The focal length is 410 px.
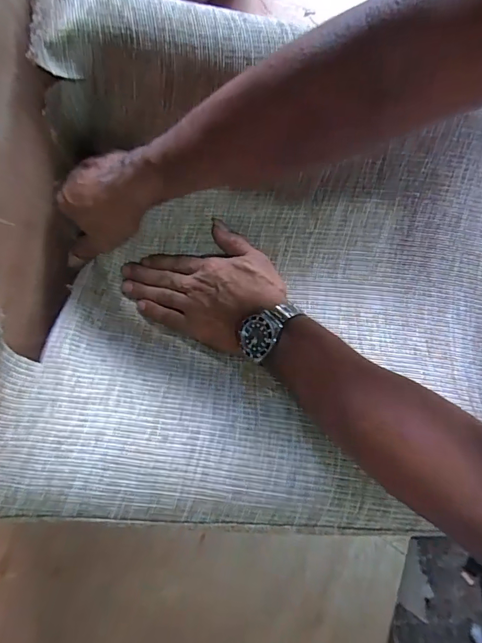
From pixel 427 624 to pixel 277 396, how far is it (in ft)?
3.74

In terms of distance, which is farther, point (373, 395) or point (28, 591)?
point (28, 591)

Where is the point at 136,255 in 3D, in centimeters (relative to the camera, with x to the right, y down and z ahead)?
(-11.8, -7.9, 46.3)

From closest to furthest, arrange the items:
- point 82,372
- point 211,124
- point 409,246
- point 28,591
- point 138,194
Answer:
1. point 211,124
2. point 138,194
3. point 82,372
4. point 409,246
5. point 28,591

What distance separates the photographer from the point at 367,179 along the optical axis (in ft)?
1.37

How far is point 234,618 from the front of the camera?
51.4 cm

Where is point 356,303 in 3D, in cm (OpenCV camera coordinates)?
(12.4, -2.3, 44.5)

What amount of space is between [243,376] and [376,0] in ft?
1.03

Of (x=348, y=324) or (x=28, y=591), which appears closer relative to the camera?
(x=348, y=324)

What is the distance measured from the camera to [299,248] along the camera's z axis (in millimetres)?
445

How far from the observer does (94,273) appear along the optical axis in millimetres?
440

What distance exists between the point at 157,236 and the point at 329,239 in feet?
0.62

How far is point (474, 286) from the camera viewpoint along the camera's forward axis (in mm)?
445

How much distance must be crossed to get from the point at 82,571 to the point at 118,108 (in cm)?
51.8

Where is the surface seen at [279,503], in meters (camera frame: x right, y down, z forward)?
(0.031, 0.142, 0.347)

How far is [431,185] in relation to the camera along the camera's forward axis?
424 millimetres

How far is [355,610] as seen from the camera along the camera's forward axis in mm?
532

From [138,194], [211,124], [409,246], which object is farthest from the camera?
[409,246]

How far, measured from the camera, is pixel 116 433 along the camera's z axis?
349 mm

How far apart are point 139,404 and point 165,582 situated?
11.05 inches

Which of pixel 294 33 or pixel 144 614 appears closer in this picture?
pixel 294 33

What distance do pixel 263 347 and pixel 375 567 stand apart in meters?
0.37

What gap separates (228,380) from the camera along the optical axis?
0.40 meters
